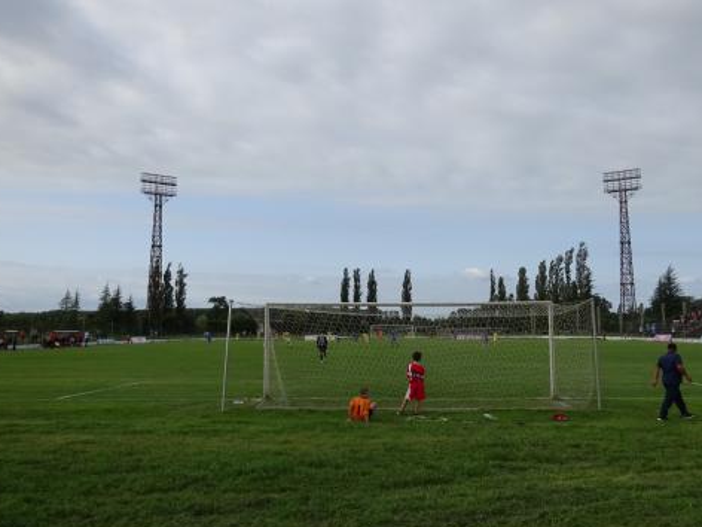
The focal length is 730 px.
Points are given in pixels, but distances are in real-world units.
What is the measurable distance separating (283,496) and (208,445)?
2899mm

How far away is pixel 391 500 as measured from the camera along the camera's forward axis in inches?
307

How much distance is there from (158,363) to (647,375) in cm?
2086

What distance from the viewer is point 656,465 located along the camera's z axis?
9.15 meters

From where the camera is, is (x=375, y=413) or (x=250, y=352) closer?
(x=375, y=413)

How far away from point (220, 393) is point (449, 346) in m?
6.93

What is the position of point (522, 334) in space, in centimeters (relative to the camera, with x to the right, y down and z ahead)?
(496, 205, 2100)

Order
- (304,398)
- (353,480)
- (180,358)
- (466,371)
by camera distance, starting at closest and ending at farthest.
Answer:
(353,480)
(304,398)
(466,371)
(180,358)

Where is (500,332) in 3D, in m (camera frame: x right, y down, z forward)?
(4.21, 1.96, 20.49)

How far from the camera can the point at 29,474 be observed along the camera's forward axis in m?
9.09

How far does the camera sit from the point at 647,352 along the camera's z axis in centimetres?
4215

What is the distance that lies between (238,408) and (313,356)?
867cm

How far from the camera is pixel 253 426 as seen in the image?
1254 centimetres

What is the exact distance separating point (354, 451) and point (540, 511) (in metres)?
3.32

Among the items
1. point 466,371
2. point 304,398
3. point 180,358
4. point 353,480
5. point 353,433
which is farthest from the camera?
point 180,358

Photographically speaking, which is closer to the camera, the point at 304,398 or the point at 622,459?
the point at 622,459

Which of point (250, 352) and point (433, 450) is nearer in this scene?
point (433, 450)

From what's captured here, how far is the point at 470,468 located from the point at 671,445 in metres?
3.32

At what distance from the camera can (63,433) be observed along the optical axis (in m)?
11.8

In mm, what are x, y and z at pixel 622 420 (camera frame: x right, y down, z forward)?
(4793, 2777, 12791)

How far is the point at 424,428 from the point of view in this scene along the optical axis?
1214cm

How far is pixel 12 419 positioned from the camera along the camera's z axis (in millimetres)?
13538

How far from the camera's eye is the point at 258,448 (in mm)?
10407
